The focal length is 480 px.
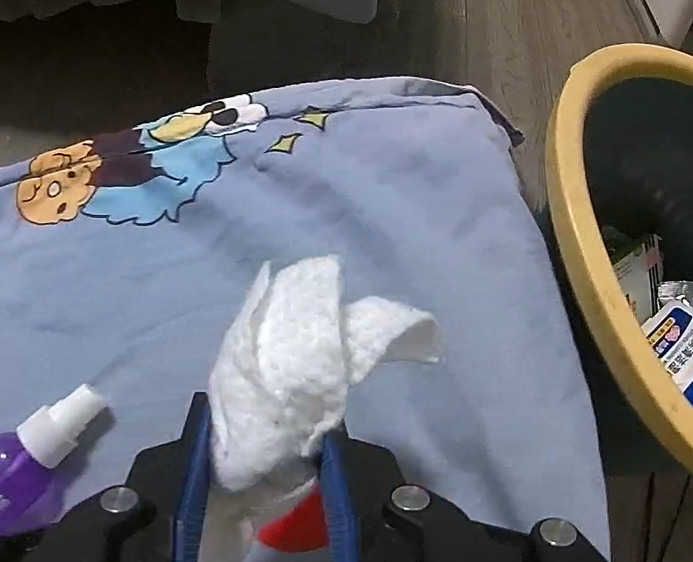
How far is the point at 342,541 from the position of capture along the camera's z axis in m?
0.074

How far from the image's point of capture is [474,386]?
17.7 centimetres

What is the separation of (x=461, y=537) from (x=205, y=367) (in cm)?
14.1

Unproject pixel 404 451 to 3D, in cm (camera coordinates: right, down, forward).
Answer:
(2.3, 6.2, 17.0)

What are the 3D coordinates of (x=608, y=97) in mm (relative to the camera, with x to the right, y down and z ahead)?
(154, -103, 234)

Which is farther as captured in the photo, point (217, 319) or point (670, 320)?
point (670, 320)

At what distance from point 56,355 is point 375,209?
0.158 m

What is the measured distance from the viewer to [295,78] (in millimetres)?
548

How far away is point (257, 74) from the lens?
53.4 cm

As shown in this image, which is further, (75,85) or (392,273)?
(75,85)

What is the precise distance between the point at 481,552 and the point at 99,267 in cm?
20.3

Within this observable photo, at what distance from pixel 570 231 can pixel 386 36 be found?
21.20 inches

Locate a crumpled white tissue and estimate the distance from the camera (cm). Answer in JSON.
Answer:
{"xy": [294, 375], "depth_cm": 9.5}

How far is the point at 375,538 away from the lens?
71 mm

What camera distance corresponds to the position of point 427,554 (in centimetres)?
6.5

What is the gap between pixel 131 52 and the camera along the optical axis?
1.990 feet

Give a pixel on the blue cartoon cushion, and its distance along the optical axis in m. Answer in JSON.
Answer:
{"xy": [130, 267], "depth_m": 0.206}

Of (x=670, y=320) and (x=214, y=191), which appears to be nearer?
(x=214, y=191)

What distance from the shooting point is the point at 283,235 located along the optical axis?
0.203 meters
